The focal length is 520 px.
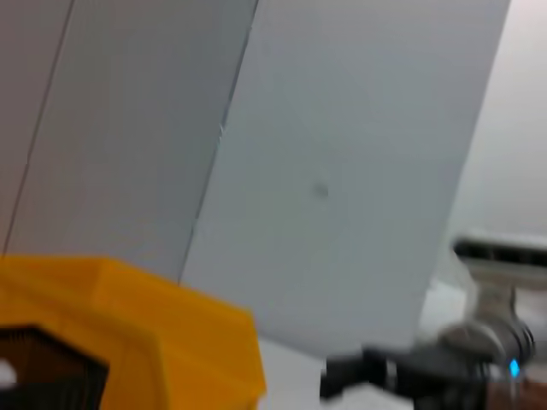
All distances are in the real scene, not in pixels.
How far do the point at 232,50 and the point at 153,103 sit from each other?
227 mm

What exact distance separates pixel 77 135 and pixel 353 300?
0.504 meters

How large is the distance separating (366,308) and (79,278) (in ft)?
1.609

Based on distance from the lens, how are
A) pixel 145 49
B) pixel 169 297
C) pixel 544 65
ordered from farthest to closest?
pixel 544 65
pixel 145 49
pixel 169 297

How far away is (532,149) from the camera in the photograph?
233.5cm

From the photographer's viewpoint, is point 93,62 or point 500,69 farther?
point 500,69

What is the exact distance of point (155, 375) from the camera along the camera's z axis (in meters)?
0.350

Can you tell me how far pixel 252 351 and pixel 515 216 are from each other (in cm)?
221.4

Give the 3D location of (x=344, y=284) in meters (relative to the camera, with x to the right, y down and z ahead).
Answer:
(0.126, 0.128, 0.860)

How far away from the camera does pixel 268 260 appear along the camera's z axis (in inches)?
35.06

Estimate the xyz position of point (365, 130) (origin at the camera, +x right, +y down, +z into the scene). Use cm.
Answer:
(16.0, -12.7, 85.5)

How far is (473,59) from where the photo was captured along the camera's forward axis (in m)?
0.819

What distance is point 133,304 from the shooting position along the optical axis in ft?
1.711

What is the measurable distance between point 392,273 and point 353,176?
0.559ft

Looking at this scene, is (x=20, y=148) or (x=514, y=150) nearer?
(x=20, y=148)

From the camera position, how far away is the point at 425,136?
83.3 centimetres

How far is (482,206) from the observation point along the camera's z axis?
2402 millimetres

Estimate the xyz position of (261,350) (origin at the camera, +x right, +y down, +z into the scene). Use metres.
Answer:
(-0.010, 0.219, 0.797)

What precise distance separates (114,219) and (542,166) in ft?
7.135

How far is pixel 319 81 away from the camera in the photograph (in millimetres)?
874

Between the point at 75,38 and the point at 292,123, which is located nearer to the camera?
the point at 75,38

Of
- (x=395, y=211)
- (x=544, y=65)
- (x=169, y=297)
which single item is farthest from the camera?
(x=544, y=65)

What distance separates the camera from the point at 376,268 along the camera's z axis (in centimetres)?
84.8
